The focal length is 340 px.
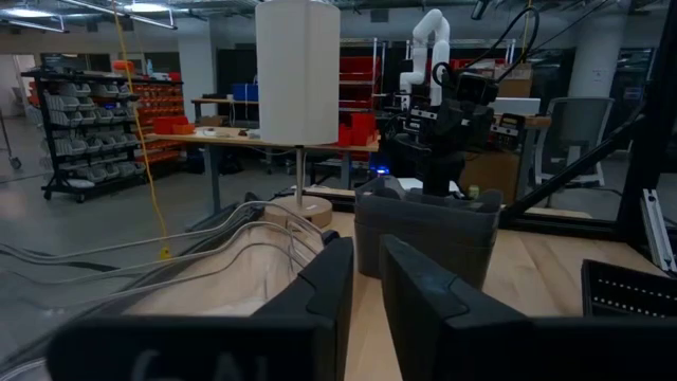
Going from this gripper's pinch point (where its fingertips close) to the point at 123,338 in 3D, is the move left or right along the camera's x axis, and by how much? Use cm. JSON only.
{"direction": "left", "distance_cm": 3.2}

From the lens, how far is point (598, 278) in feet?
1.377

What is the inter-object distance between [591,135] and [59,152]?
5142mm

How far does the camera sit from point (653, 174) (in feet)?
1.924

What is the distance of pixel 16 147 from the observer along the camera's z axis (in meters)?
4.540

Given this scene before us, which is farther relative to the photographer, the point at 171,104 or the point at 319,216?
the point at 171,104

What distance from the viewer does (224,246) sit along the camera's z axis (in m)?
0.575

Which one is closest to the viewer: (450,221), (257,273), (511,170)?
(450,221)

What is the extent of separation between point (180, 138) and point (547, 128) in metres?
3.051

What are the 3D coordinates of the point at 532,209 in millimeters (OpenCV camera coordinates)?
(423, 33, 753)

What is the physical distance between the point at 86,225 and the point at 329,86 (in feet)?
11.368

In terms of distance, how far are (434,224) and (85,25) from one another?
20.962ft

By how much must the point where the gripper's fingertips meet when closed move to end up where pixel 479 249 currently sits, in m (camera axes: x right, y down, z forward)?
(0.163, 0.050, 0.318)

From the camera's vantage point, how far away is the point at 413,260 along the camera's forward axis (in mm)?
85

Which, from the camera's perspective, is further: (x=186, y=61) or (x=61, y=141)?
(x=186, y=61)

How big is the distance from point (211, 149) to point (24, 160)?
311.7cm

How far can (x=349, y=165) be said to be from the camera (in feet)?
10.887

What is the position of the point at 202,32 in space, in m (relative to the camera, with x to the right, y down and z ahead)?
(-2.098, -2.446, 5.141)

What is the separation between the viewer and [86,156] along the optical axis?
415.3 cm

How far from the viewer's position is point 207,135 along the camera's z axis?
3183mm

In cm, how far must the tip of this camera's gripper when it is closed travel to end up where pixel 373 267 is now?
41.0

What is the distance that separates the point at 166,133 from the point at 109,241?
3.728 feet

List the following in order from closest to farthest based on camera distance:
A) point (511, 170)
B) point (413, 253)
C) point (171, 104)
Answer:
point (413, 253) < point (511, 170) < point (171, 104)

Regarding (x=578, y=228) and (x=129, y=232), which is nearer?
(x=578, y=228)

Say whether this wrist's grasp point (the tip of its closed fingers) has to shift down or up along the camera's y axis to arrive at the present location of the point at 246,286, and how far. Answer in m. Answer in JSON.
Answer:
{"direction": "down", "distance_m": 0.110}

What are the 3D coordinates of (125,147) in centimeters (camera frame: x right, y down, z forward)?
(-285.6, -61.4, 449.3)

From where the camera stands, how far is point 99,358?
0.110ft
